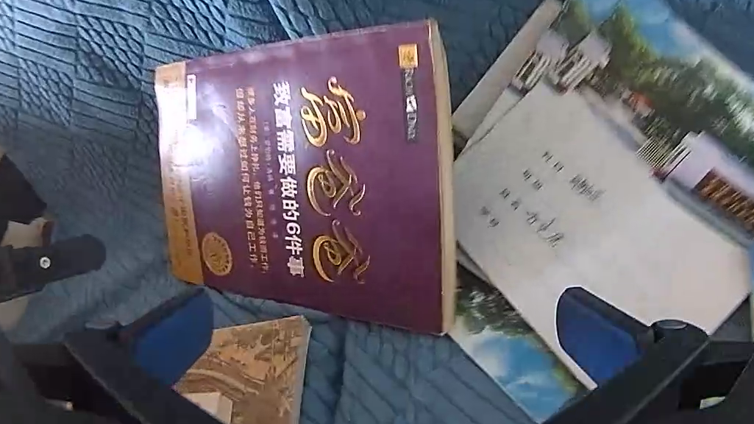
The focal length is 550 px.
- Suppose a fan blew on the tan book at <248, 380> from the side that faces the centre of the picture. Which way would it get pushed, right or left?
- Left
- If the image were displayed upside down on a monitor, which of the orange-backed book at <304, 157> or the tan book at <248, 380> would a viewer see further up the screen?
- The tan book
